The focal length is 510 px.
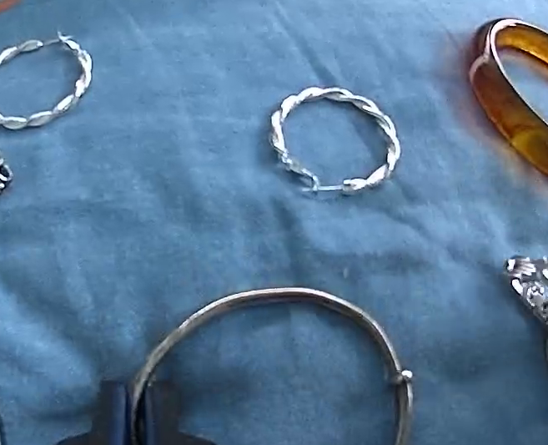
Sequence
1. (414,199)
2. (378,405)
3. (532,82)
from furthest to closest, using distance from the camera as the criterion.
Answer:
(532,82)
(414,199)
(378,405)

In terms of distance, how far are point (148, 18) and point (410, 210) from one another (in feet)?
0.361

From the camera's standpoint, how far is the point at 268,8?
0.179 meters

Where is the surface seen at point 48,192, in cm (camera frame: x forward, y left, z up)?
(13.2, 6.2, 0.9)

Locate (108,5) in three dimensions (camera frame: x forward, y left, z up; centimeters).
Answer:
(17.2, 5.7, 8.2)

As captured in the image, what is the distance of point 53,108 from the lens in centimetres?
14.6

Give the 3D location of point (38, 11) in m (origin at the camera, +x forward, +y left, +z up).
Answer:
(0.168, 0.084, 0.083)

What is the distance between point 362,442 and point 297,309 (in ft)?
0.120

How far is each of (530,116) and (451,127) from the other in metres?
0.029

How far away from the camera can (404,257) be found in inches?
5.35

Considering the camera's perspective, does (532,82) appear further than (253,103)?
Yes

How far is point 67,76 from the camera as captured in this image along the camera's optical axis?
0.502ft

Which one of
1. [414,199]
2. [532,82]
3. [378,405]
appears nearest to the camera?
[378,405]

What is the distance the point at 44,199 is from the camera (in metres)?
0.131

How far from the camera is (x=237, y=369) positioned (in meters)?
0.117

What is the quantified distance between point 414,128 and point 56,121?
0.367 feet

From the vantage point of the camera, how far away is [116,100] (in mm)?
150

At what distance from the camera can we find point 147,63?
0.158m

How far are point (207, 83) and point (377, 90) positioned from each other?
56 mm

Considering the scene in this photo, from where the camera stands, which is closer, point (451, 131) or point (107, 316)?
point (107, 316)

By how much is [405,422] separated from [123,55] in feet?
0.455

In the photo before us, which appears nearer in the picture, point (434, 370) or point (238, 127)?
point (434, 370)

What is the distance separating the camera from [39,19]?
166mm
